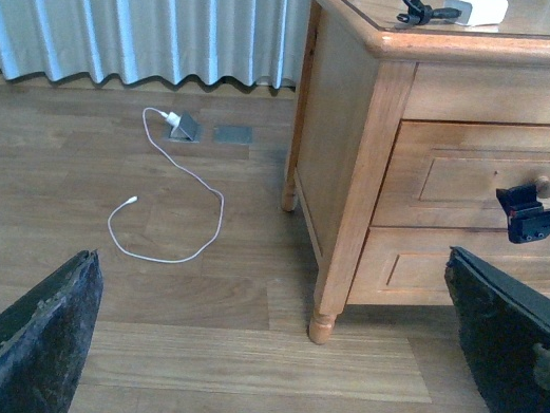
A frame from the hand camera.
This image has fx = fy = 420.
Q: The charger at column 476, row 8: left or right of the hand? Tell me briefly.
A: That's right.
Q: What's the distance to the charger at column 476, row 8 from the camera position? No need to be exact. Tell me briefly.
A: 41 centimetres from the camera.
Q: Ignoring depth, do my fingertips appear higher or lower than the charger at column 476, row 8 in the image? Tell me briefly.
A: In the image, the fingertips appear lower than the charger at column 476, row 8.
